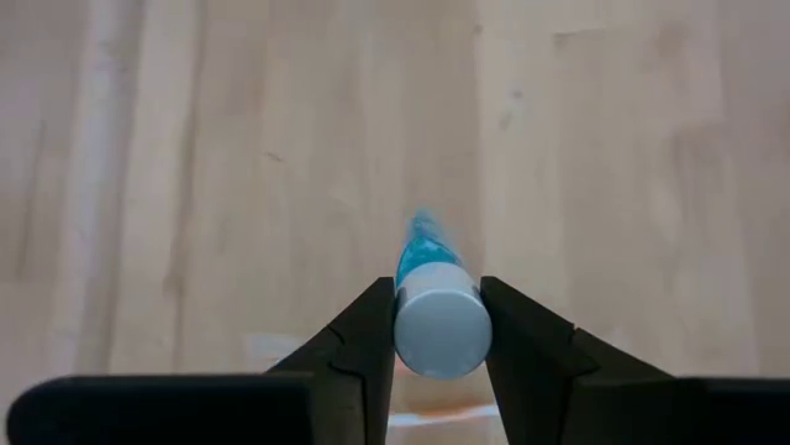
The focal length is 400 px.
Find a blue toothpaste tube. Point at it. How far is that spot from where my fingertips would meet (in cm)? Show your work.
Where the fingertips would meet: pixel (435, 291), depth ≈ 10.9 cm
Blue toothpaste tube: pixel (442, 322), depth ≈ 8.6 cm
Forward = object depth - fingertip depth = 8.6 - 10.9 = -2.3 cm
Right of the fingertips ≈ -0.1 cm
Down from the fingertips ≈ 0.3 cm
Straight-line distance = √(forward² + right² + down²) = √((-2.3)² + (-0.1)² + 0.3²) = 2.3 cm
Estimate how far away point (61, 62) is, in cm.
28.8
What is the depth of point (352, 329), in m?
0.072
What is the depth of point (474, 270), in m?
0.230
